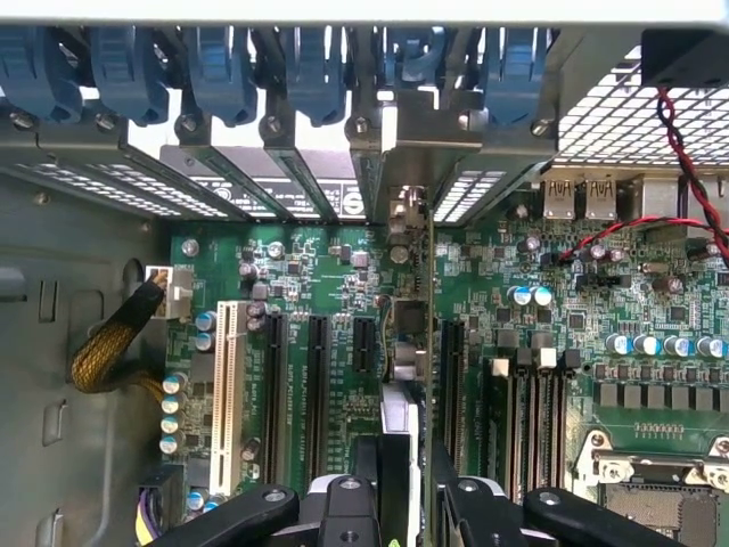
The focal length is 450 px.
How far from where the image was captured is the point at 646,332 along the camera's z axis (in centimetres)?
20.6

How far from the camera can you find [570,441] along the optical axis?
20.5 centimetres

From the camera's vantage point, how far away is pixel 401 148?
104 millimetres

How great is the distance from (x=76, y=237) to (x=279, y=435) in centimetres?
12.0

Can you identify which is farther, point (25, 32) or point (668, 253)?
point (668, 253)

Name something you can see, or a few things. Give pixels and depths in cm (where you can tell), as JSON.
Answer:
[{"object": "blue clips", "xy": [312, 68], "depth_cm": 9.0}, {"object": "motherboard", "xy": [638, 377], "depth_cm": 20.5}, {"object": "gpu", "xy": [399, 417]}]

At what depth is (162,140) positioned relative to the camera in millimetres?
112

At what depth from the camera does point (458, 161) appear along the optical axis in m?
0.11

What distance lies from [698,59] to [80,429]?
211 mm

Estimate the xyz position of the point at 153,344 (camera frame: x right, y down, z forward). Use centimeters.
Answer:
(-9.9, 3.1, 21.0)

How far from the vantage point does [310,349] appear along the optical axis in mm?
210

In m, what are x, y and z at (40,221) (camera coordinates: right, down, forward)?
(-0.106, -0.019, 0.146)

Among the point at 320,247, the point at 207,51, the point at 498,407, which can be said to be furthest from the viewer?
the point at 320,247

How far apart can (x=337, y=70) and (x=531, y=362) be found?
14.7 centimetres

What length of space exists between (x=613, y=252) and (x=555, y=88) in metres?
0.12

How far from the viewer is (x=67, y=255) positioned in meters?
0.16

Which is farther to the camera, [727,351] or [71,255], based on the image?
[727,351]

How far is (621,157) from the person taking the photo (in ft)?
0.55
